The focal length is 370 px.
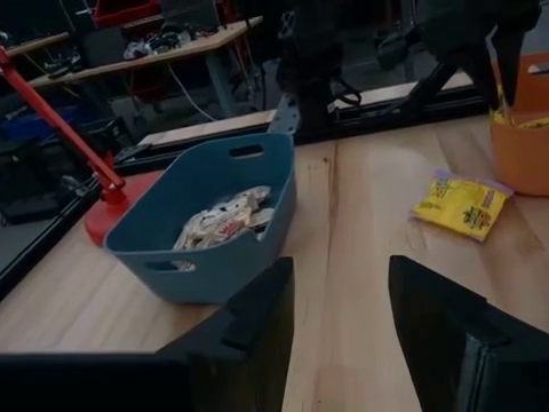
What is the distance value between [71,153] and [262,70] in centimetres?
205.0

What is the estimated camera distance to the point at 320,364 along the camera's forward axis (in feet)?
0.869

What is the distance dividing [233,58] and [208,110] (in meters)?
0.464

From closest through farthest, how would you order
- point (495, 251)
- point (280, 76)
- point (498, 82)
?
point (495, 251) < point (498, 82) < point (280, 76)

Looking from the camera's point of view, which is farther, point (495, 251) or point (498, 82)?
point (498, 82)

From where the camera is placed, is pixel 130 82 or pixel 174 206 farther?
pixel 130 82

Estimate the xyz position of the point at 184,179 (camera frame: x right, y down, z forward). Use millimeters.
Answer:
(-105, -32, 447)

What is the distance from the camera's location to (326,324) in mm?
292

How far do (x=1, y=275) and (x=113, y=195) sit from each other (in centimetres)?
15.8

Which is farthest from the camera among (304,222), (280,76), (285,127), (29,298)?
(285,127)

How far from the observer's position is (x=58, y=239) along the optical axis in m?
0.539

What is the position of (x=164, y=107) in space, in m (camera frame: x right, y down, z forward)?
(-1.074, -0.971, 3.729)

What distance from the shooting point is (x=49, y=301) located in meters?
0.425

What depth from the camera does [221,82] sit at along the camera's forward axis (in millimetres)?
2786

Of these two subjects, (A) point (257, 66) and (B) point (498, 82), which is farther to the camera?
(A) point (257, 66)

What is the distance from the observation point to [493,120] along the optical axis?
0.328 metres

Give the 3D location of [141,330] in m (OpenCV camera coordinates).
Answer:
(-0.121, 0.114, 0.348)

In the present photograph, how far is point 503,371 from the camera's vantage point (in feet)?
0.167

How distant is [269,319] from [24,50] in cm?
397.3

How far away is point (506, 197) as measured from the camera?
331mm

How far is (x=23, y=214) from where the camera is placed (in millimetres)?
2673

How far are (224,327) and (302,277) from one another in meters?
0.283

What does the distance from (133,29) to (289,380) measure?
10.487ft
